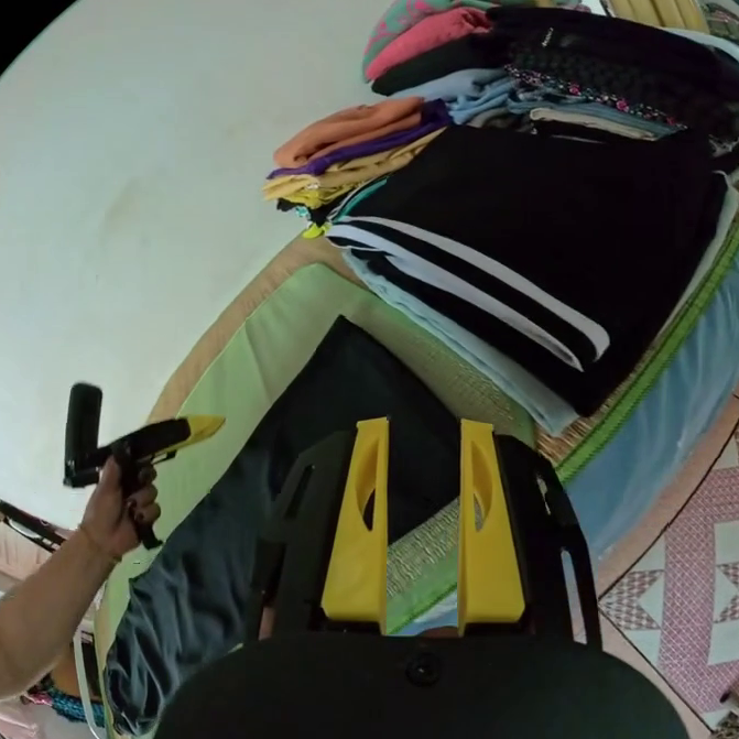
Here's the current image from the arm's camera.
[request] How far is the spot at [517, 326] from the spot at [474, 413] (cm)? No need to be exact. Spell it out.
[reply] twelve centimetres
[request] between the spot at [677, 344] and the spot at [435, 198] which is further from camera
[reply] the spot at [435, 198]
[request] depth of the spot at [517, 326]
In cm, please. No need to be exact. Spell it out.
[reply] twenty-six centimetres
[request] please estimate depth for the spot at [536, 231]
In cm, please. No need to be exact. Spell it out.
[reply] twenty-eight centimetres
[request] How far back from the lens is the spot at [565, 235] (cm)? No need to be exact. Spell it out.
[reply] twenty-seven centimetres
[request] the spot at [474, 413] further than 20 centimetres from cam
[reply] yes
[request] depth of the spot at [202, 526]
In cm, please. No need to be exact. Spell it out.
[reply] fifty-six centimetres
